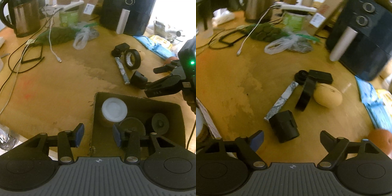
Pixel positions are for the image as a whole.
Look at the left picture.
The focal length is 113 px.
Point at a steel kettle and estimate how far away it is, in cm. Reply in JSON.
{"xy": [23, 18], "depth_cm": 33.7}
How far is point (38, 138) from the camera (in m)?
0.083
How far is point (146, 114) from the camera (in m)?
0.297
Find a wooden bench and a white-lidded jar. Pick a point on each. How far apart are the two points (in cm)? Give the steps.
Wooden bench: at (54, 90), depth ≈ 30.9 cm
White-lidded jar: at (114, 109), depth ≈ 23.0 cm
Difference in the image plane ≈ 16.8 cm
Depth difference = 30.9 - 23.0 = 7.9 cm
Total distance = sqrt(difference in the image plane^2 + depth difference^2) = sqrt(16.8^2 + 7.9^2) = 18.6 cm
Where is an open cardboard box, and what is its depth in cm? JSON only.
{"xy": [179, 120], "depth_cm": 23.4}
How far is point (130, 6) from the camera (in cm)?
35.3
